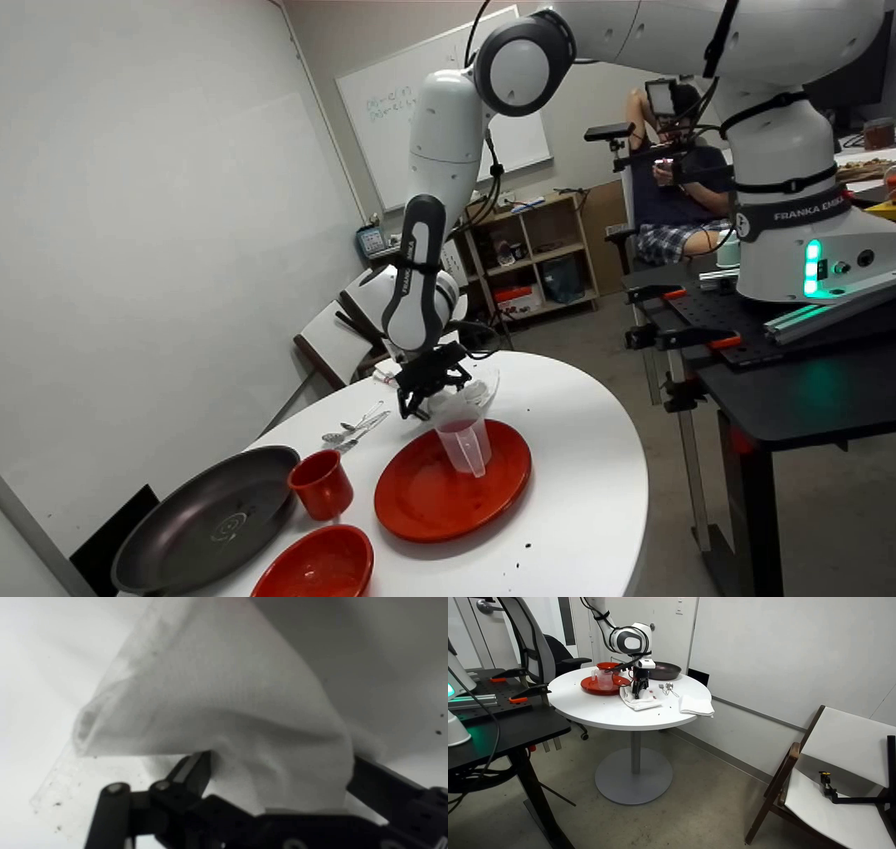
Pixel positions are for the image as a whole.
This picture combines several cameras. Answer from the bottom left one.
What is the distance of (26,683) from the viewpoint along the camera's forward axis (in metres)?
0.159

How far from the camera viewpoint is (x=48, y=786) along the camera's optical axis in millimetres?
186

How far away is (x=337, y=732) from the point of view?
5.25 inches

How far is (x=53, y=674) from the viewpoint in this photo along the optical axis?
0.155 meters

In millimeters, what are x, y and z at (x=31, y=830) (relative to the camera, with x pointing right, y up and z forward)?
(-160, -88, 213)

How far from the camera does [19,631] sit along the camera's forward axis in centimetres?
14.7

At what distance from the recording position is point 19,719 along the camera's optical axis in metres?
0.170

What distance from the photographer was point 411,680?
5.24 inches

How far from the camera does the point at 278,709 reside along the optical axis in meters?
0.130

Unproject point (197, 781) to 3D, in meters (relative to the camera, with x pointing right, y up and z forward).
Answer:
(-0.014, -0.029, 0.130)

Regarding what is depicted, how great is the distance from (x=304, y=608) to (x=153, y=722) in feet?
0.319

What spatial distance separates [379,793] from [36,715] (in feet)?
0.674

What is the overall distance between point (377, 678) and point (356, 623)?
31 mm

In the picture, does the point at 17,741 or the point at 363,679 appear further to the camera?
the point at 17,741

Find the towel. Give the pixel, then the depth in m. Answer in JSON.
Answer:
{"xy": [227, 688], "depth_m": 0.130}

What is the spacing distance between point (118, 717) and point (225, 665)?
66 mm

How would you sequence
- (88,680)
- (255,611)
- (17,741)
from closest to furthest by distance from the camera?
(255,611) → (88,680) → (17,741)

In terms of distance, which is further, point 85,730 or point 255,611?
point 85,730
